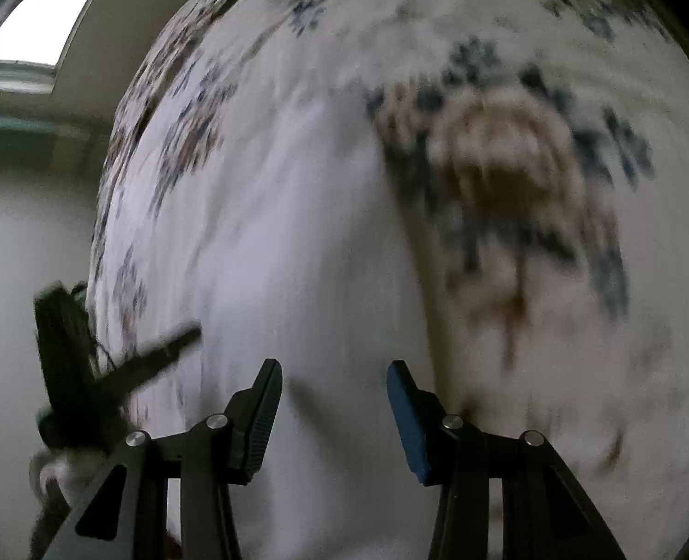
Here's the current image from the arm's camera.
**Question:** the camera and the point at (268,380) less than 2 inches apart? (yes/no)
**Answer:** no

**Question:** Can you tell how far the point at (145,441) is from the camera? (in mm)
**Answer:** 57 millimetres or so.

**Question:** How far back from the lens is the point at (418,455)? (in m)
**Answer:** Roughly 0.068 metres from the viewpoint.

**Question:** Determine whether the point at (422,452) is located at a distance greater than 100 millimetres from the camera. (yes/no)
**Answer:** no

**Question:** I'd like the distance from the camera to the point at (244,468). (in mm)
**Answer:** The camera is 58 millimetres from the point at (244,468).

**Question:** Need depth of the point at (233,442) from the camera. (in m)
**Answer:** The point at (233,442) sits about 0.066 metres away.

